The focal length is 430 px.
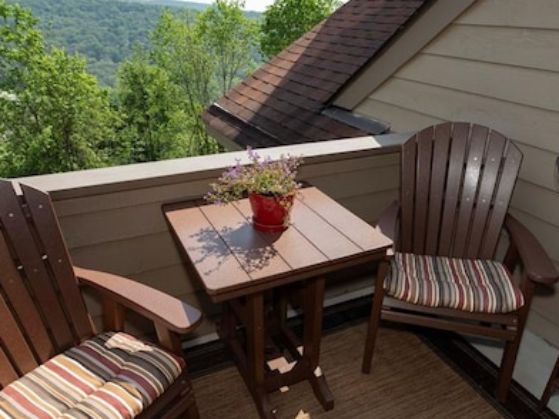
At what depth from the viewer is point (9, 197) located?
1400mm

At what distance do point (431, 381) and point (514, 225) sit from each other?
0.81 m

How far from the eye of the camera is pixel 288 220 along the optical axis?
1629 millimetres

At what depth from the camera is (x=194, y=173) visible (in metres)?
1.76

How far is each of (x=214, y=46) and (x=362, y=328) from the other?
658 inches

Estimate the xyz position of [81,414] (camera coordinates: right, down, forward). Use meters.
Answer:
(-0.57, 0.59, 1.20)

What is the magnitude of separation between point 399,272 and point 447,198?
48 centimetres

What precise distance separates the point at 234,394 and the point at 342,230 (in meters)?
0.90

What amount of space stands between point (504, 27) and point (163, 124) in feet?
53.3

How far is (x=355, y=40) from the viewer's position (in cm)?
390

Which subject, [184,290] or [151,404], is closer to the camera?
[151,404]

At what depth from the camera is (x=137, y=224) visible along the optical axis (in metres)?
1.77

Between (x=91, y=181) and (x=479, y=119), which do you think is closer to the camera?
(x=91, y=181)

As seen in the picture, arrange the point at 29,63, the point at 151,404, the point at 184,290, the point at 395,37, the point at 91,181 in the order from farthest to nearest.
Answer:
1. the point at 29,63
2. the point at 395,37
3. the point at 184,290
4. the point at 91,181
5. the point at 151,404

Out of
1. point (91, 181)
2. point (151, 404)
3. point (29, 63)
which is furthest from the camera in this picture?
point (29, 63)

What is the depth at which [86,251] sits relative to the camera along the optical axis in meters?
1.72

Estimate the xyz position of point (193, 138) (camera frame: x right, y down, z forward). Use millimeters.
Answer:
(-3463, -2804, 17641)

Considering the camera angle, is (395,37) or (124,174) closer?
(124,174)

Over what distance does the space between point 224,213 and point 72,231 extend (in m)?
0.58

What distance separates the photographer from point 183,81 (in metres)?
17.5

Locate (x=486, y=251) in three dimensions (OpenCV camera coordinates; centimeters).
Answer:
(100, 21, 202)

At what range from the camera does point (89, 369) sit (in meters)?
1.38

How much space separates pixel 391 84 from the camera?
301cm
